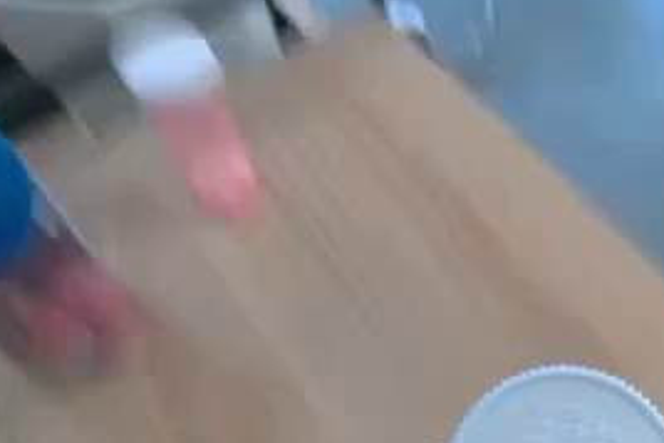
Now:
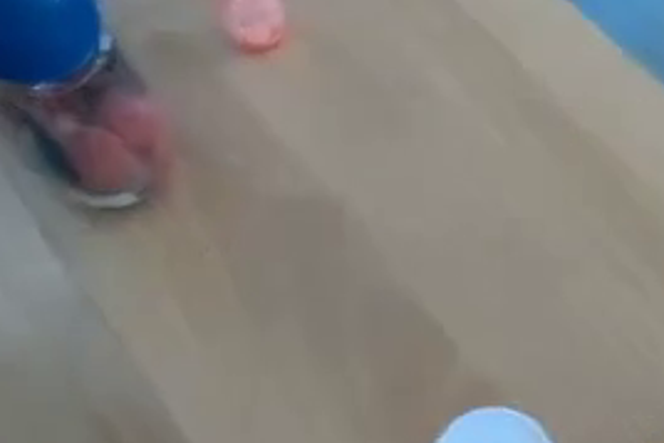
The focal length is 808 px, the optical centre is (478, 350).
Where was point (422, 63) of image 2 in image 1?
[388, 228]
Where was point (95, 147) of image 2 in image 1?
[39, 326]
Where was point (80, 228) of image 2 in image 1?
[31, 397]
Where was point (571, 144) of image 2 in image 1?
[534, 316]
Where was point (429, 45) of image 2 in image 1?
[396, 211]
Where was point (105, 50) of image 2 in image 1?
[50, 234]
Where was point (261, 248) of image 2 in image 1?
[210, 423]
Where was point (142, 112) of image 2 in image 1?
[92, 289]
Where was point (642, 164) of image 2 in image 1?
[608, 339]
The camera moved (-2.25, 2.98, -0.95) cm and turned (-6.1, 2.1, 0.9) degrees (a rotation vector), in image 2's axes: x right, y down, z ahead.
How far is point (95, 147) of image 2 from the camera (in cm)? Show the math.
Match in image 1: (39, 326)
Lens distortion: small
Corrected for the turn = (39, 326) rotated by (6.1, -2.1, -0.9) degrees = (-5, 245)
Parallax in x = -5 − 95 = -100 px
Pixels from centre = -5 − 478 = -483 px
Depth = (focal length × move right − pixels from centre × move ahead) / parallax = (808 × (-2.25) − (-483) × (-0.95)) / (-100) = (-1818 − 458.85) / (-100) = -2276.85 / (-100) = 22.8 cm
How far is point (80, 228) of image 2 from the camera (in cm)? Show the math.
Match in image 1: (31, 397)
Lens distortion: small
Corrected for the turn = (31, 397) rotated by (6.1, -2.1, -0.9) degrees = (-8, 318)
Parallax in y = 318 − 228 = 90 px
Pixels from centre = 318 − 350 = -32 px
Depth = (focal length × move down − pixels from centre × move ahead) / parallax = (808 × 2.98 − (-32) × (-0.95)) / 90 = (2407.84 − 30.4) / 90 = 2377.44 / 90 = 26.4 cm
